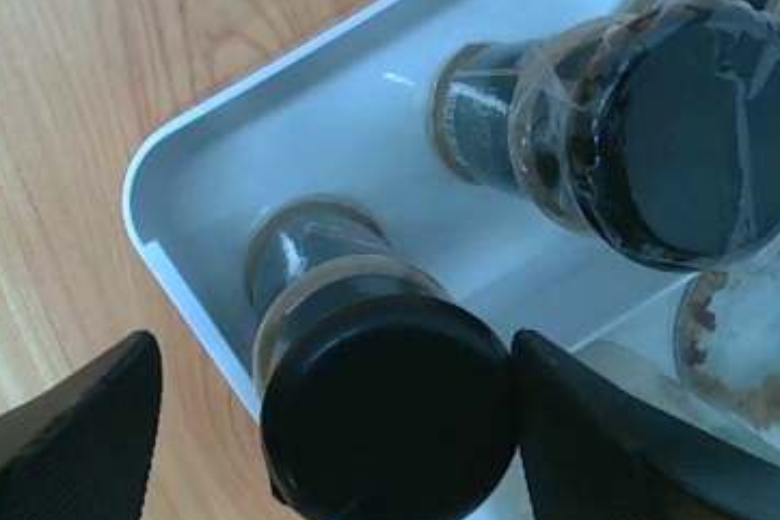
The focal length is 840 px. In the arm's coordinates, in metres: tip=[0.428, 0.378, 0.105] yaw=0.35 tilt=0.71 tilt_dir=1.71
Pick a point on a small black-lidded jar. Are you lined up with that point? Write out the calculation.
Small black-lidded jar: at (383, 382)
Where the gripper would land, going straight down: (336, 347)
Error right in the picture: about 0.003 m
Error up in the picture: about 0.002 m
Picture right, in the arm's axes = (cos(yaw), sin(yaw)) = (cos(0.35), sin(0.35)) = (0.939, 0.343)
Picture up, in the arm's axes = (-sin(yaw), cos(yaw)) = (-0.343, 0.939)
Move = error right * picture right + error up * picture up = 0.003 * (0.939, 0.343) + 0.002 * (-0.343, 0.939) = (0.002, 0.003) m
Target = tip + move = (0.428, 0.378) + (0.002, 0.003) = (0.430, 0.381) m
Distance to move = sqrt(0.002^2 + 0.003^2) = 0.004 m
Lined up (within 0.02 m)? 0.004 < 0.02, so yes
